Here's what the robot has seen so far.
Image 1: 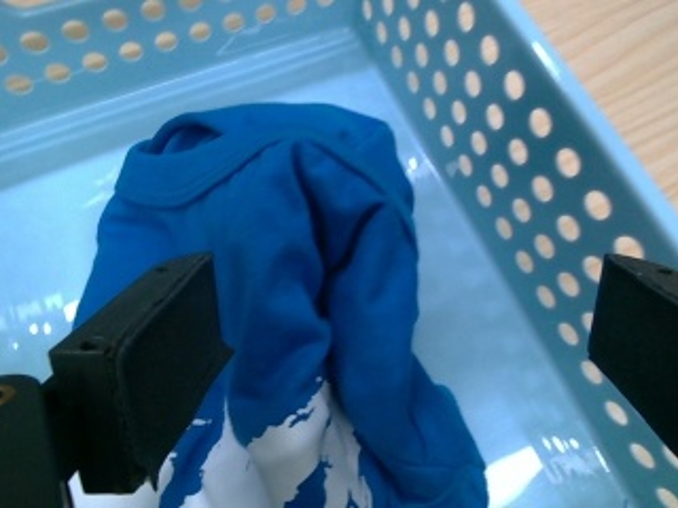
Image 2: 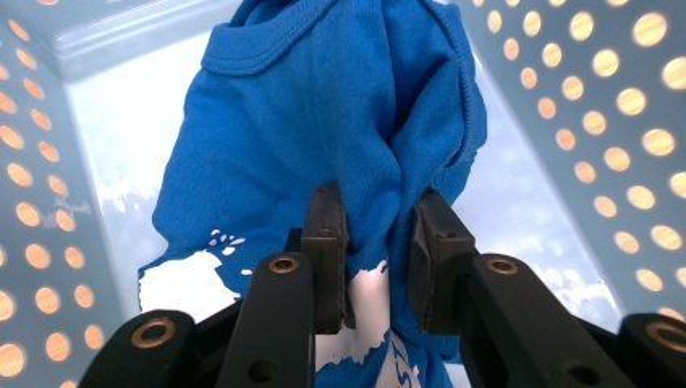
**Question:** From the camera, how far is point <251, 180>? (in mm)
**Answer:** 120 millimetres

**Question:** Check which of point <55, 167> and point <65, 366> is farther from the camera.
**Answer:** point <55, 167>

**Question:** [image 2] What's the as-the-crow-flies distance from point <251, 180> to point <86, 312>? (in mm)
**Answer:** 78 millimetres

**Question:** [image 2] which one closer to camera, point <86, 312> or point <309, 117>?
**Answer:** point <309, 117>

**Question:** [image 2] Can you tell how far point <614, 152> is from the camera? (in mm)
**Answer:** 124 millimetres

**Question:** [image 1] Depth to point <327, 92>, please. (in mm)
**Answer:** 221 millimetres

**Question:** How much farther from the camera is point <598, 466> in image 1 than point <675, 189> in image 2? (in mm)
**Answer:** 55 millimetres

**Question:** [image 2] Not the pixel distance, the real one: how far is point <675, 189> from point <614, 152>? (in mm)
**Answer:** 21 millimetres

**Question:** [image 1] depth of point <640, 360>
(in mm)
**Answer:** 78 millimetres

